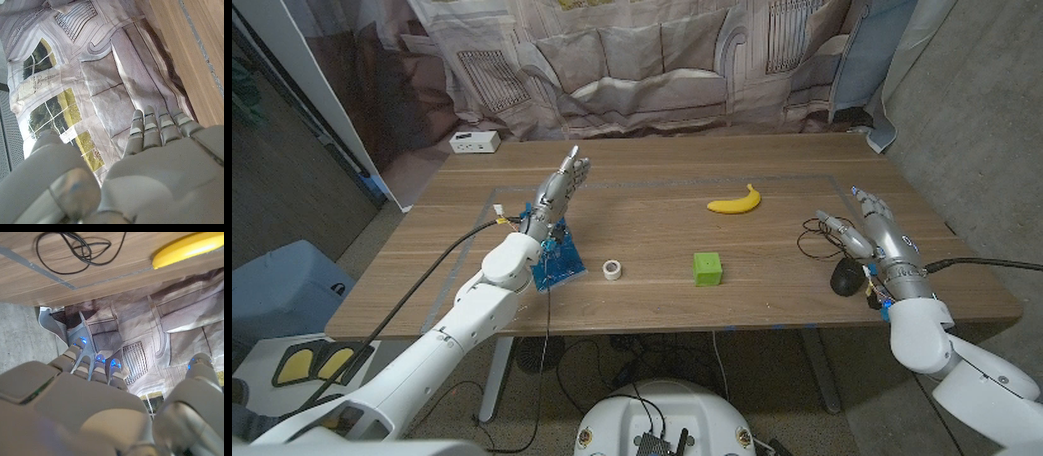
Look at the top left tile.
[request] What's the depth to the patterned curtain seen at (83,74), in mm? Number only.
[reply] 652
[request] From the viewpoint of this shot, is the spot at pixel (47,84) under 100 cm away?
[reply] Yes.
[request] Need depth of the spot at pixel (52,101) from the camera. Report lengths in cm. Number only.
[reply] 64.0
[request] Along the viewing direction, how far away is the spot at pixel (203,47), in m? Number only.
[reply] 0.265
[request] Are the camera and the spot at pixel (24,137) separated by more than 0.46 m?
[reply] Yes.
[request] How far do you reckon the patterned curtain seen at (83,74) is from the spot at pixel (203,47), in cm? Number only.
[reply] 49.6
